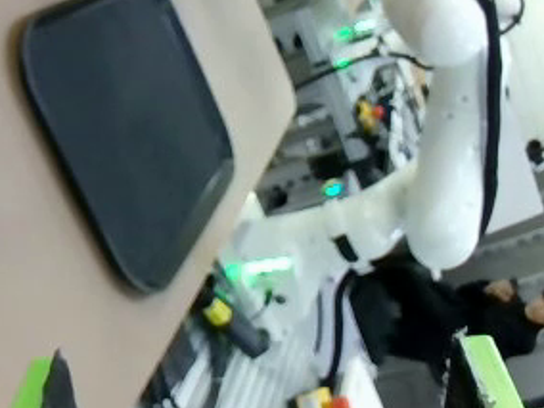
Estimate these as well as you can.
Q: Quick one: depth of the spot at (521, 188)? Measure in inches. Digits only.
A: 93
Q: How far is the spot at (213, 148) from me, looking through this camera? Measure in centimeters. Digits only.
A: 82
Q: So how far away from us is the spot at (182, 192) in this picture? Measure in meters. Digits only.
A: 0.71
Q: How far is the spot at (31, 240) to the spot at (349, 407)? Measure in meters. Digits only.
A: 0.88
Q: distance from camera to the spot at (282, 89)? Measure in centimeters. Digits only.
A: 118
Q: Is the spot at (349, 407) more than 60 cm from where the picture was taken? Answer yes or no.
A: yes
